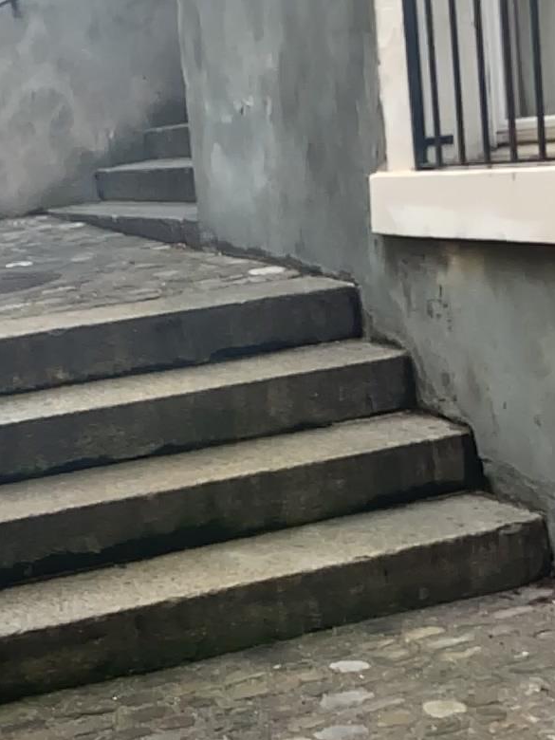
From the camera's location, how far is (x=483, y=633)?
312 centimetres

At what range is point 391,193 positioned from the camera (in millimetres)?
3641

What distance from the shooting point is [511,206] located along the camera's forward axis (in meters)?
3.18

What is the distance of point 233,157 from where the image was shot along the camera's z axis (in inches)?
193

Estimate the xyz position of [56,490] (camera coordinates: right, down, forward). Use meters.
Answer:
(-0.52, 0.28, 3.49)

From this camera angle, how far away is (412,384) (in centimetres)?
398

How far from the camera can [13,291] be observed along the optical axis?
14.5 ft

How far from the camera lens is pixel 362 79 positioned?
3.95 metres

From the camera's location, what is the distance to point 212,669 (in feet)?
9.99

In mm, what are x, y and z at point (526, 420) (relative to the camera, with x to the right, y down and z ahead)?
(571, 117, 3484)

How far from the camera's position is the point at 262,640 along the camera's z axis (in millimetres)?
3191
